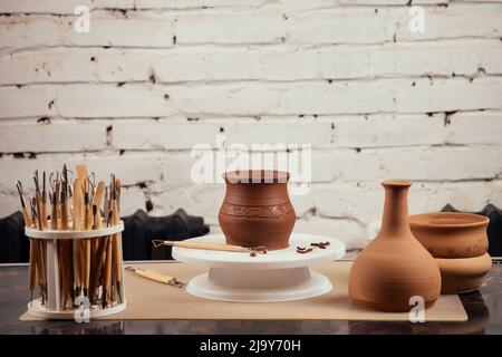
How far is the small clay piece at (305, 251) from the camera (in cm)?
173.3
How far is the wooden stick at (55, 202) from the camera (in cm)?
162.7
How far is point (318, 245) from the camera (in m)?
1.778
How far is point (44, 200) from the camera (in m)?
1.634
